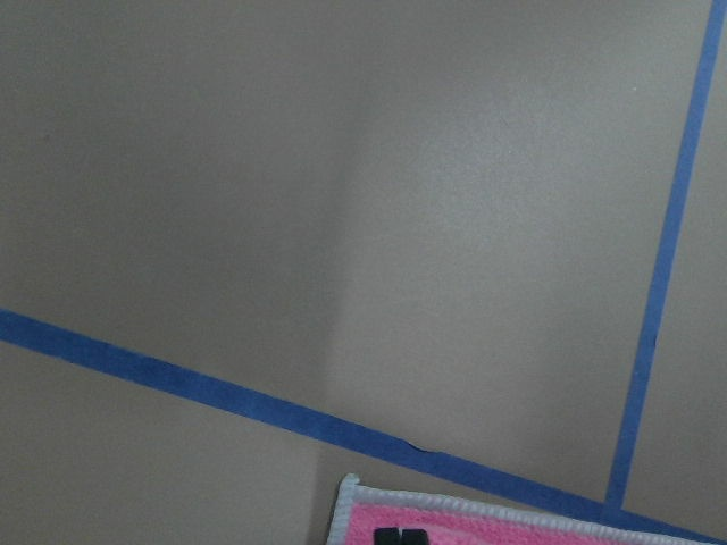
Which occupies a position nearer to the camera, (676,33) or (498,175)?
(498,175)

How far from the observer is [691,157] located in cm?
26.6

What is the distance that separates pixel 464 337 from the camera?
0.224m

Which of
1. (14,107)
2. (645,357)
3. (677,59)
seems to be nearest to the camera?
(14,107)

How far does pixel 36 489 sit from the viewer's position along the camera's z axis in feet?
0.583

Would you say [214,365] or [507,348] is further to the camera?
[507,348]

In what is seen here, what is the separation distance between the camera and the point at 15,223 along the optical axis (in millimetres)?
183

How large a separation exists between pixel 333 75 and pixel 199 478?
0.166m

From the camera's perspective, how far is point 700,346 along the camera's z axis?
0.257 meters

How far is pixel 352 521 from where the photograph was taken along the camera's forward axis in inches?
8.00

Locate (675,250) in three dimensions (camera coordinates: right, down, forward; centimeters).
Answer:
(15.3, -1.2, 25.8)

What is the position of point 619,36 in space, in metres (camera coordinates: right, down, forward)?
(0.127, -0.118, 0.260)

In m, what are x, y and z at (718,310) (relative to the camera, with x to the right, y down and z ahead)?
(0.177, 0.018, 0.262)

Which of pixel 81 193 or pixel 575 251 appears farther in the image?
pixel 575 251

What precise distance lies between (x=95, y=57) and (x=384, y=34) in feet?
0.377

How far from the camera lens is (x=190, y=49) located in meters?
0.204

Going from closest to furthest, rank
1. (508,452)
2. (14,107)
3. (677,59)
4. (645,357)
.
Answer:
1. (14,107)
2. (508,452)
3. (645,357)
4. (677,59)

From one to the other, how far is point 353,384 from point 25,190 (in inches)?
5.45

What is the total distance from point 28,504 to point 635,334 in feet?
0.839

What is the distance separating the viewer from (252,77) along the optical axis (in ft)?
0.686

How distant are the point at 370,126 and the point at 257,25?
60mm

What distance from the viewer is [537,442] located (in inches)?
9.00

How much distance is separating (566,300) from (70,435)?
8.11 inches
